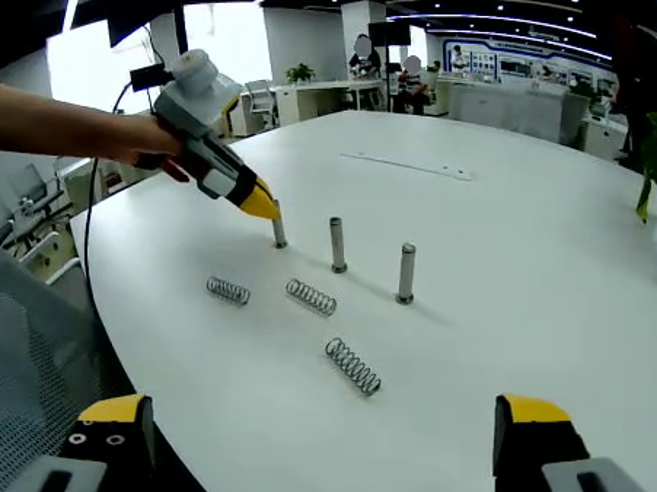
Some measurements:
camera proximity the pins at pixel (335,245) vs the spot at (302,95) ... The pins at pixel (335,245).
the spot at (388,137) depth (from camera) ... 80.7 centimeters.
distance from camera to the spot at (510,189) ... 47.1 centimeters.
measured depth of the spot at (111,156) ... 23.7 centimeters.
